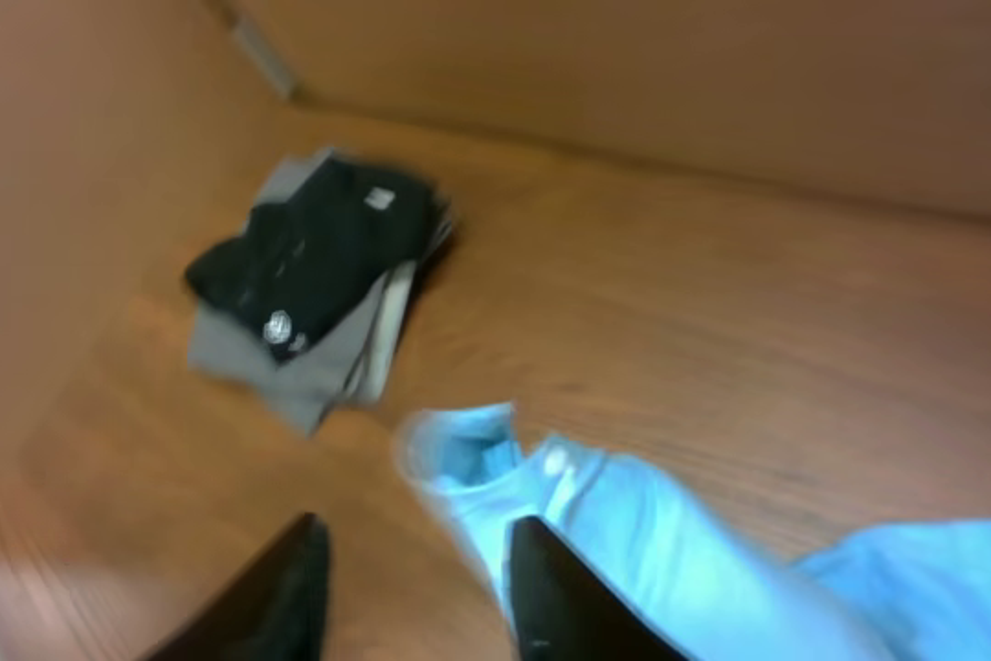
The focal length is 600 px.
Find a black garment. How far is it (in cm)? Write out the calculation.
Position in the image: (285, 276)
Opposite edges: (234, 316), (407, 175)
Apparent size = sqrt((407 - 234)**2 + (316 - 175)**2) = 223 px
True size ~ 23.1 cm
Depth = focal length * true size / apparent size = 600 * 23.1 / 223 = 62.2 cm
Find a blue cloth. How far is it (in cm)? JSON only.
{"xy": [896, 595], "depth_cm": 39.0}
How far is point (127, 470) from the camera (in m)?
0.721
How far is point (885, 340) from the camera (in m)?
0.465
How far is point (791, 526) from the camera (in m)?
0.434
